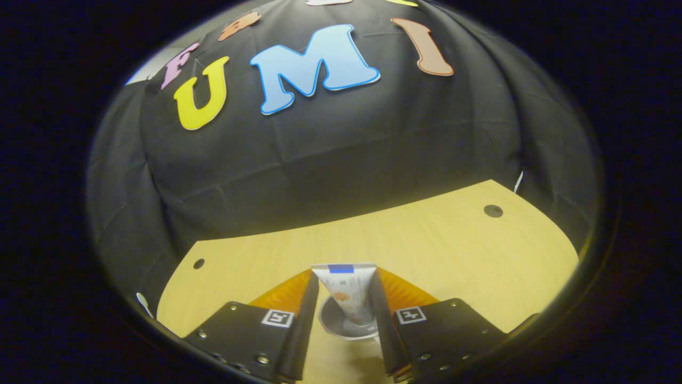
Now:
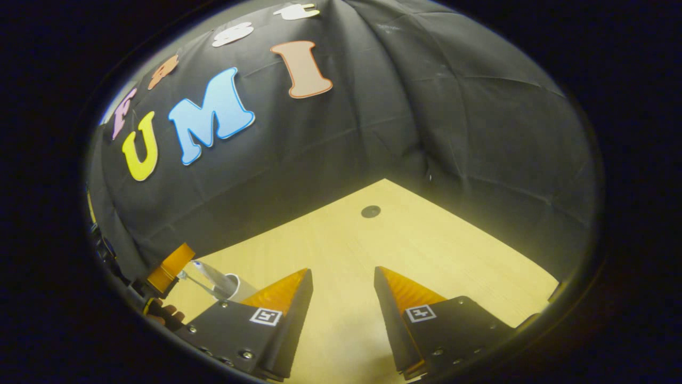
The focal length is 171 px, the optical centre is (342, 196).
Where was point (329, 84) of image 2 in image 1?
[450, 70]
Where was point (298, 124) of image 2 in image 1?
[425, 98]
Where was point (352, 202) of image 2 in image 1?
[469, 197]
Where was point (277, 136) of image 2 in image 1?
[402, 104]
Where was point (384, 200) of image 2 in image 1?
[503, 202]
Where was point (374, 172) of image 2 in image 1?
[479, 170]
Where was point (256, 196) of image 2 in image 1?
[359, 169]
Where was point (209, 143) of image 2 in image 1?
[308, 91]
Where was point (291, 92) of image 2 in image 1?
[419, 63]
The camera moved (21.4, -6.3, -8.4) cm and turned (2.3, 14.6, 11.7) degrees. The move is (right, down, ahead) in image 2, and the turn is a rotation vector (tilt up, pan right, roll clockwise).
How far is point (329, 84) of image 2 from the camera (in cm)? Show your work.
In image 1: (450, 70)
Lens distortion: too large to triangulate
Estimated depth ≈ 48.7 cm
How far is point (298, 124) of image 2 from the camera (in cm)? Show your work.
In image 1: (425, 98)
Lens distortion: too large to triangulate
Estimated depth ≈ 51.2 cm
